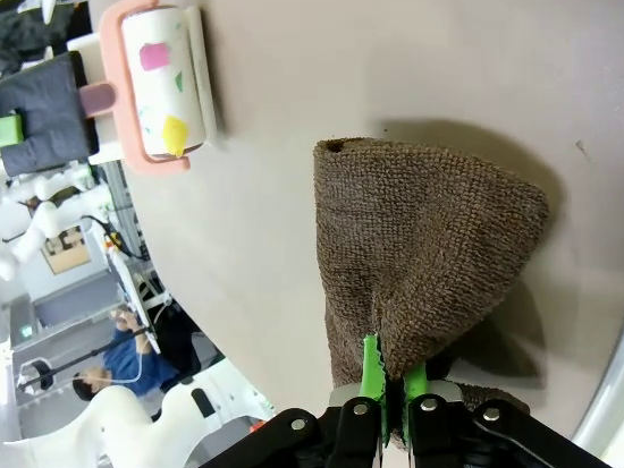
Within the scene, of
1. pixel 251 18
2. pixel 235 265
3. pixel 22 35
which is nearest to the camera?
pixel 251 18

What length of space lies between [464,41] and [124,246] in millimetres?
2118

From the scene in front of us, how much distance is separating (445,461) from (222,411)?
0.69 metres

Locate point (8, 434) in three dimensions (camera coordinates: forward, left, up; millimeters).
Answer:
(2862, 2915, -1910)

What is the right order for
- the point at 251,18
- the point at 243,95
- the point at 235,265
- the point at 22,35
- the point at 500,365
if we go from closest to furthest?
1. the point at 500,365
2. the point at 251,18
3. the point at 243,95
4. the point at 235,265
5. the point at 22,35

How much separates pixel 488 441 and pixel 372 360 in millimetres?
47

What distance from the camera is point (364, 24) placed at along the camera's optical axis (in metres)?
0.16

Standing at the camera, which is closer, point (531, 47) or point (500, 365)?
point (531, 47)

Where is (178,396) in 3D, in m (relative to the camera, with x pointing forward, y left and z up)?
(0.682, 0.241, -0.292)

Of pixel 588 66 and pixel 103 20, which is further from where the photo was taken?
pixel 103 20

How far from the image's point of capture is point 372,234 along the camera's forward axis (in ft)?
0.47

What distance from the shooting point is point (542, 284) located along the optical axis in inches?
5.36

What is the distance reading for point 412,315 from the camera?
120 millimetres

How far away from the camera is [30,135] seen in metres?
0.26

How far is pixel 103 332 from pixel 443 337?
200.34 inches

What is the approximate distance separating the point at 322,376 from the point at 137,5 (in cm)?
31.3

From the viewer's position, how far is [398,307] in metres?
0.12

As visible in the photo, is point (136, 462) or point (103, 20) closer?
point (103, 20)

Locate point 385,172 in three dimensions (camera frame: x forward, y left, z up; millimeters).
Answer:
(134, -24, 20)

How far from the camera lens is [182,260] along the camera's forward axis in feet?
1.84

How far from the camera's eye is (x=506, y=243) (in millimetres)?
112

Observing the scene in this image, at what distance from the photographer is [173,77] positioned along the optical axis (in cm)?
25.2

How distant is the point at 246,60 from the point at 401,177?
157mm
